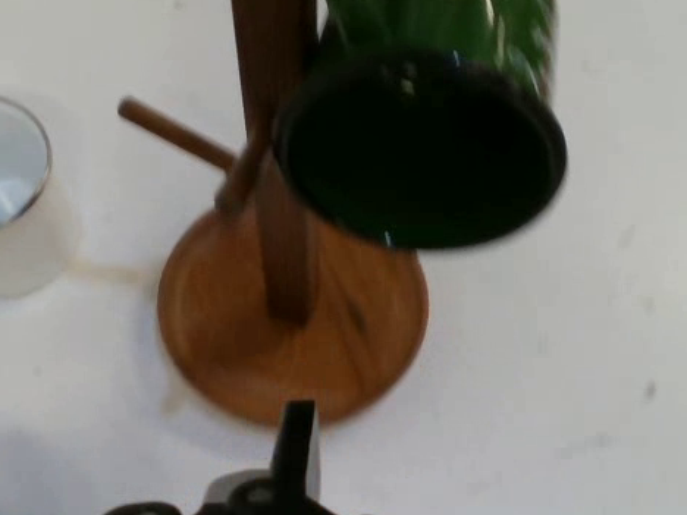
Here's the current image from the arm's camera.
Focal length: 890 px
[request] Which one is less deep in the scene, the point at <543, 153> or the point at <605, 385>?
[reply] The point at <543, 153>, by the look of it.
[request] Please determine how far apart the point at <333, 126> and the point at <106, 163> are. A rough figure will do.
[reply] Looks like 30 cm.
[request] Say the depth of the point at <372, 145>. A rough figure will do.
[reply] About 29 cm.
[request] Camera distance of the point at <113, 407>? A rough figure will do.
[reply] 47 cm or so.
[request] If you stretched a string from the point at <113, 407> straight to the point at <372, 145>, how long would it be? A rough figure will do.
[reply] approx 25 cm
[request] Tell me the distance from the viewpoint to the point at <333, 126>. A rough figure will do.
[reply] About 28 cm.
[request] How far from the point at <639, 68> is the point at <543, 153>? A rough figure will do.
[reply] 36 cm or so.
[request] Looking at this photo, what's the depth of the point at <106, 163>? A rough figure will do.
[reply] Close to 55 cm.
